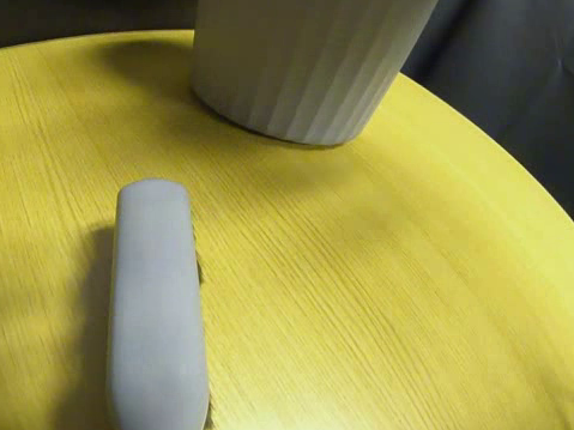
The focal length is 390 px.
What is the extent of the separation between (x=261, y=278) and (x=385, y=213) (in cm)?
11.7

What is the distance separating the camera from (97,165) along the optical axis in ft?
0.665

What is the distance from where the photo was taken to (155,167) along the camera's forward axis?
0.217m

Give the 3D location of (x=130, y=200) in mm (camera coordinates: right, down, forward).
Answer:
(-61, -8, 142)

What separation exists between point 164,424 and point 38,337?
0.078 meters

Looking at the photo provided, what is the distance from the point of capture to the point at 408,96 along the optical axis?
48.2 centimetres

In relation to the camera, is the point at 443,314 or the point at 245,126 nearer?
the point at 443,314

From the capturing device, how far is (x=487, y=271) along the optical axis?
26.4cm

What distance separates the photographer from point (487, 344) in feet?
0.697

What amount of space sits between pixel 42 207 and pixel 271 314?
0.132 metres

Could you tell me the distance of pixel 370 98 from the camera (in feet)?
0.875

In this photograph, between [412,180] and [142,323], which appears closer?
[142,323]

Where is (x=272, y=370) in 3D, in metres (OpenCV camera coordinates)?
(-0.003, 0.074, 0.152)

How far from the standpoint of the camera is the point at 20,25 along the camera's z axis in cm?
28.0

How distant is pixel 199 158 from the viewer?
0.236 metres

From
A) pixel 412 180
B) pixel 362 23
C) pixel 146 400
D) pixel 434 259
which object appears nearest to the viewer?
pixel 146 400

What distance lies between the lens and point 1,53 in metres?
0.282

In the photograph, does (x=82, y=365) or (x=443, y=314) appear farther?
(x=443, y=314)

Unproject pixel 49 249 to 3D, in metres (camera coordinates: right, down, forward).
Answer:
(-0.109, 0.016, 0.153)

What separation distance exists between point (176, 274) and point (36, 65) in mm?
301

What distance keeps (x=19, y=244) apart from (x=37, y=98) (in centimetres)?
16.0

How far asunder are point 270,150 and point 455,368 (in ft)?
0.647

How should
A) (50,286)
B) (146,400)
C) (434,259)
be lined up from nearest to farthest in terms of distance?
(146,400), (50,286), (434,259)
